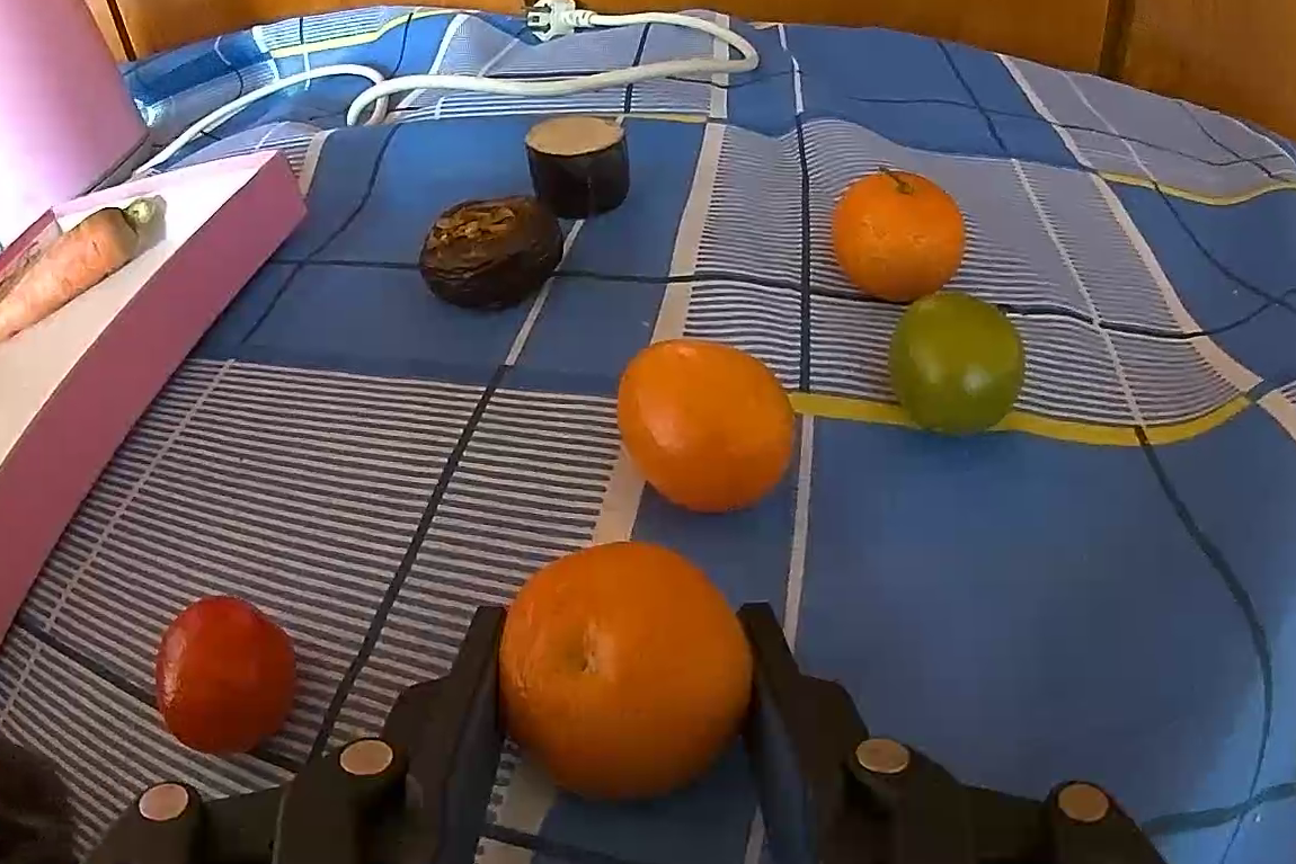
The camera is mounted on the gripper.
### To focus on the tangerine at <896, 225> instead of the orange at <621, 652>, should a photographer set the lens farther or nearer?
farther

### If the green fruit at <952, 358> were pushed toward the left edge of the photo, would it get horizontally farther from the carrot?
no

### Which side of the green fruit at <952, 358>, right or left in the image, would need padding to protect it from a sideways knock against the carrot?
left

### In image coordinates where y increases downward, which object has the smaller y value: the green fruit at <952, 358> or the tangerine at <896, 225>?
the tangerine

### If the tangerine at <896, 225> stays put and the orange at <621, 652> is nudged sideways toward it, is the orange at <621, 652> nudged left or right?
right

